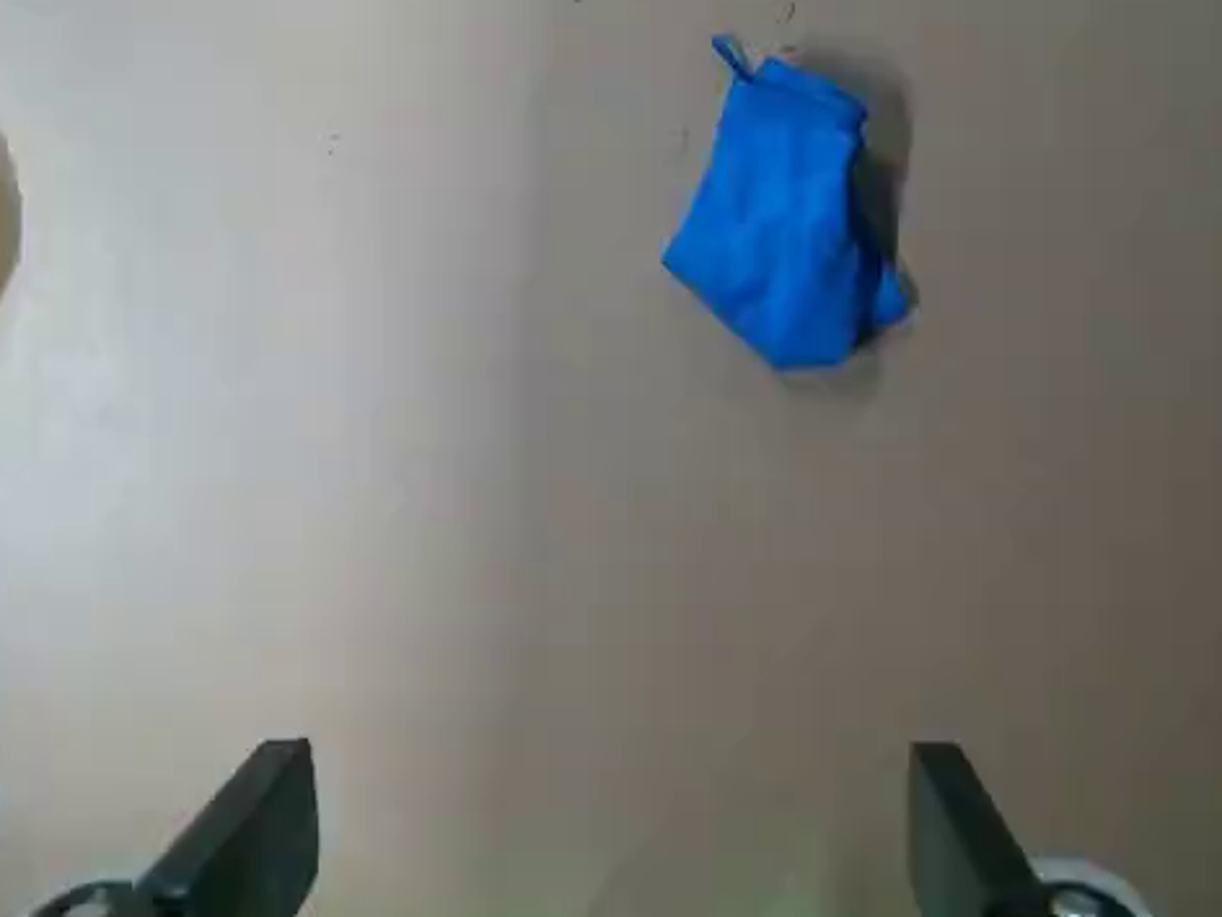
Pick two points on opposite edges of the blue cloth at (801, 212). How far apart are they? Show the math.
Real size ≈ 15.2 cm
Endpoints: (766, 359), (833, 85)
Size in pixels = sqrt((833 - 766)^2 + (359 - 85)^2) = 282 px
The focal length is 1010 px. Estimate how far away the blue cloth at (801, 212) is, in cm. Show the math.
Distance from the camera = focal length * real size / size in pixels = 1010 * 15.2 / 282 = 54.4 cm
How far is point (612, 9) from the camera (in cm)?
55.2
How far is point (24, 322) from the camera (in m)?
0.583
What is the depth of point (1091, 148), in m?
0.570
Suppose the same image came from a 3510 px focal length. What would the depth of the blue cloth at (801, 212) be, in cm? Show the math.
Distance from the camera = focal length * real size / size in pixels = 3510 * 15.2 / 282 = 189.2 cm
